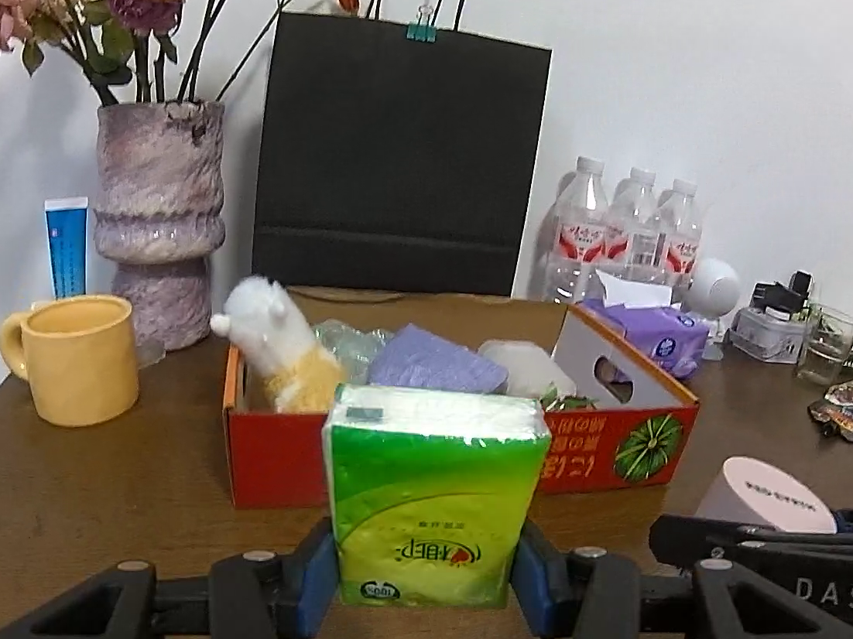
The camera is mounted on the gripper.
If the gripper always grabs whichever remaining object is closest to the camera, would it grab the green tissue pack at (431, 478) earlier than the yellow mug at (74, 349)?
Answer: yes
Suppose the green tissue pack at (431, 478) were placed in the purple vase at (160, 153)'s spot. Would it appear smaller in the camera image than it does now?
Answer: yes
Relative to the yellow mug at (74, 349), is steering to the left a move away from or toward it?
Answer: toward
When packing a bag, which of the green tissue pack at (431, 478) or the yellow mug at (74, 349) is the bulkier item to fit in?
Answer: the yellow mug
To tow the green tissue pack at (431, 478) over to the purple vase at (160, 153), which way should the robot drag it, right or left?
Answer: left
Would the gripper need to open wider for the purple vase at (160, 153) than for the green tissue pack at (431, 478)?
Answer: yes
